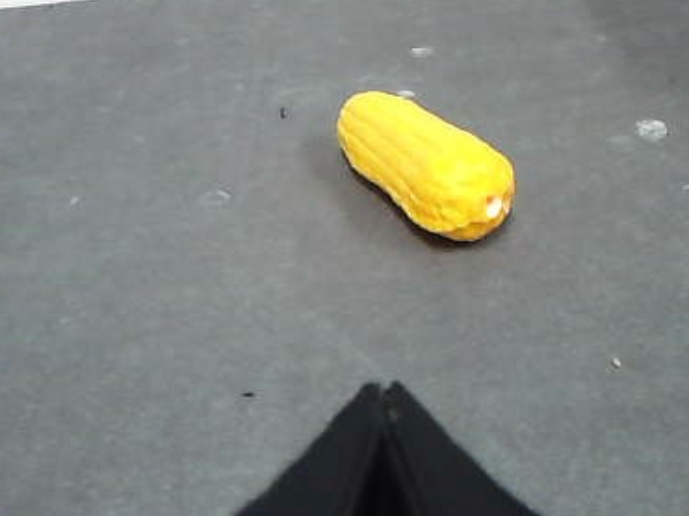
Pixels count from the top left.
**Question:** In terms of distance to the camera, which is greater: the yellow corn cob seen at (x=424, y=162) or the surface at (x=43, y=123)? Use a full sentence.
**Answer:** Measured from the camera, the farther of the yellow corn cob seen at (x=424, y=162) and the surface at (x=43, y=123) is the surface at (x=43, y=123).

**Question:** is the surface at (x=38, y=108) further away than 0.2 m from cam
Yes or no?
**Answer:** yes

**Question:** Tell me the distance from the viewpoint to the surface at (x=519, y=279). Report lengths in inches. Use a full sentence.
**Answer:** Relative to the camera, the surface at (x=519, y=279) sits at a depth of 13.6 in.

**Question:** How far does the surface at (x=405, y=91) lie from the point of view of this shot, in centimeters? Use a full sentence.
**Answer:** In camera coordinates, the surface at (x=405, y=91) has a depth of 51.3 cm.

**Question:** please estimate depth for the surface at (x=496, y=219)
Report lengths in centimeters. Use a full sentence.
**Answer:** The range from the camera to the surface at (x=496, y=219) is 35.5 cm.

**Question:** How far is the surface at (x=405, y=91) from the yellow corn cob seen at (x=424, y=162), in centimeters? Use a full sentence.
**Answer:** The distance from the surface at (x=405, y=91) to the yellow corn cob seen at (x=424, y=162) is 16.3 cm.

